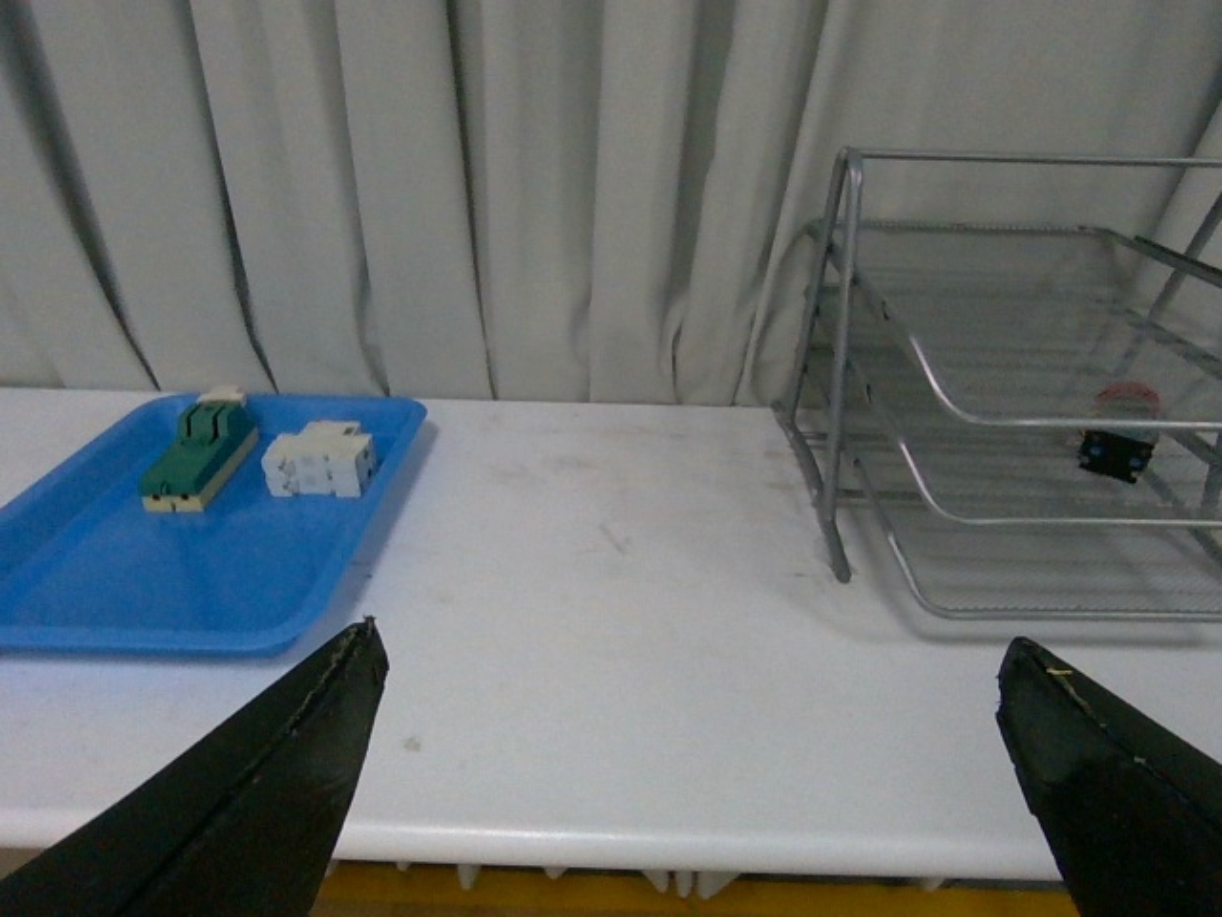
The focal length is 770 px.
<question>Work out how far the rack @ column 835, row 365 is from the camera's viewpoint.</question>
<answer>54.1 centimeters</answer>
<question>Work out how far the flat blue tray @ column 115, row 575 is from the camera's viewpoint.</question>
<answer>53.4 centimeters</answer>
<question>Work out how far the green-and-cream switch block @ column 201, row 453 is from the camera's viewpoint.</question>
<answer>62.2 centimeters</answer>
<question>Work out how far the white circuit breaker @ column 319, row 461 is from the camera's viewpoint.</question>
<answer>60.8 centimeters</answer>
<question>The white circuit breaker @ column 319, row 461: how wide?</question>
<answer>8.8 centimeters</answer>
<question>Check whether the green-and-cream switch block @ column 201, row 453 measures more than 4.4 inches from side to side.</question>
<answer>nope</answer>
